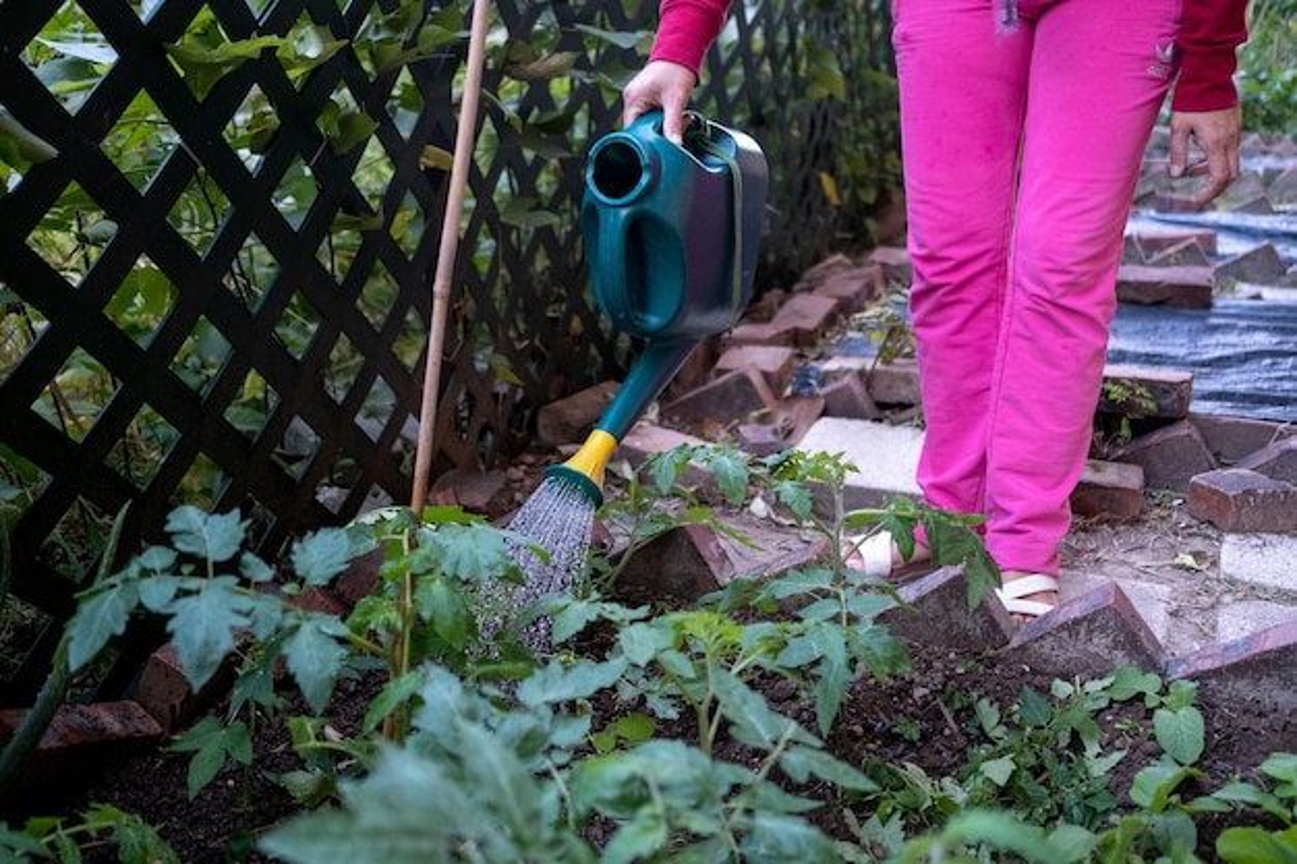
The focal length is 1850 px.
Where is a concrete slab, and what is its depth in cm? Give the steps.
Pixel: (871, 454)
Endpoints: (811, 427), (916, 483)
Size in pixels = √((916 − 811)² + (483 − 427)²) = 119 px
True size ≈ 18.0 cm
Distance = focal length × true size ÷ size in pixels = 1850 × 18.0 ÷ 119 = 279.8 cm
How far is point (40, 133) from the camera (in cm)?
187.1
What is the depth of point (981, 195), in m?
2.318
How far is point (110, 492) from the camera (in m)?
2.006
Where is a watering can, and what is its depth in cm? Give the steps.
Pixel: (666, 253)
Endpoints: (599, 498), (699, 117)
Size in pixels = √((699 − 599)² + (498 − 117)²) = 394 px
True size ≈ 46.5 cm
Distance = focal length × true size ÷ size in pixels = 1850 × 46.5 ÷ 394 = 218.3 cm
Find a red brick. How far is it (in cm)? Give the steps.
Pixel: (676, 566)
Endpoints: (618, 585), (724, 552)
Size in pixels = √((724 − 618)² + (585 − 552)²) = 111 px
True size ≈ 13.6 cm
Distance = focal length × true size ÷ size in pixels = 1850 × 13.6 ÷ 111 = 226.7 cm
